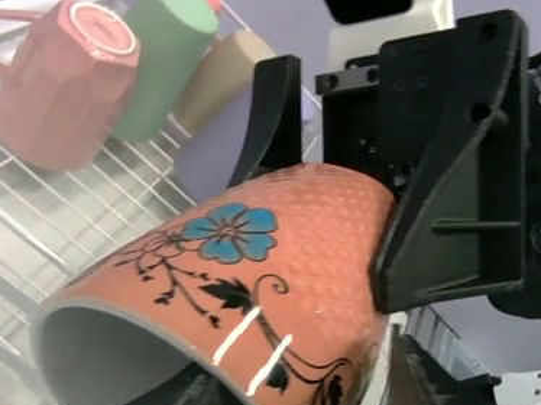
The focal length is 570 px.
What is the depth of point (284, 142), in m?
0.237
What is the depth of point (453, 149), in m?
0.185
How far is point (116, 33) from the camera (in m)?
0.401
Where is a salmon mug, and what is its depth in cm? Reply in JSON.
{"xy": [67, 81], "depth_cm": 38.5}
